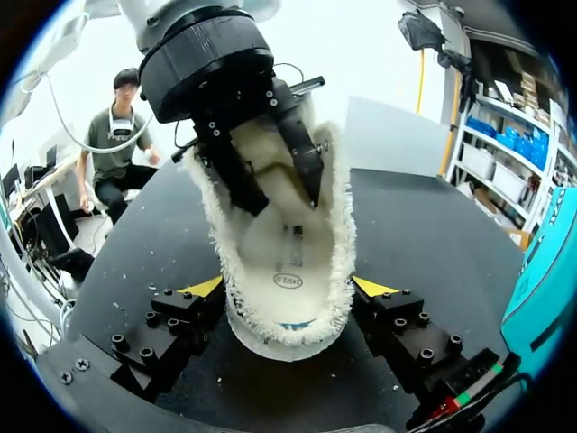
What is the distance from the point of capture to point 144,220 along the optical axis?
0.607ft

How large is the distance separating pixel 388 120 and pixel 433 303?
1.065 ft

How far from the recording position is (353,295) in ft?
0.310

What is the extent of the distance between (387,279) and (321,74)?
1664mm

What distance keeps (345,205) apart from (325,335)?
68mm

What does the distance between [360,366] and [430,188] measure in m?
0.374

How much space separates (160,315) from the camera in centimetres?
6.2

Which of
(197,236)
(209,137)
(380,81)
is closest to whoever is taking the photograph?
(209,137)

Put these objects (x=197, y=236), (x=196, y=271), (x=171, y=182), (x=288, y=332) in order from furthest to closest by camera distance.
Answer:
(x=171, y=182) > (x=197, y=236) > (x=196, y=271) > (x=288, y=332)

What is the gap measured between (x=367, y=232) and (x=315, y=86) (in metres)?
0.151

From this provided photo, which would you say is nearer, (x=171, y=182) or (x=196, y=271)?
(x=196, y=271)

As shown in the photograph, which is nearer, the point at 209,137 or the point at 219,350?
the point at 219,350

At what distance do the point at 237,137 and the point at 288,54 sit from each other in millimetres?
1565

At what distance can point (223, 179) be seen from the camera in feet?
0.433

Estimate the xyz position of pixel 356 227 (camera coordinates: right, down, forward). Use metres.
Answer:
(0.073, 0.015, 0.199)

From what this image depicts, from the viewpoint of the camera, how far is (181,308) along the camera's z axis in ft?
0.207

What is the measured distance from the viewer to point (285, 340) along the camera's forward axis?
0.246 ft

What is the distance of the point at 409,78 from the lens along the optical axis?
1.296 meters

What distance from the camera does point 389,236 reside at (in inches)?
7.37

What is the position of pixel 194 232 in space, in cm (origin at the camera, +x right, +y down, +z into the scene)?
(-9.6, 1.8, 17.6)

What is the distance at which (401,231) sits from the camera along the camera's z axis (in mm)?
195

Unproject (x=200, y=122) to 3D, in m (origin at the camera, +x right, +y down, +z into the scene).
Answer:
(-0.060, -0.063, 0.110)

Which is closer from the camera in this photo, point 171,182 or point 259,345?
point 259,345
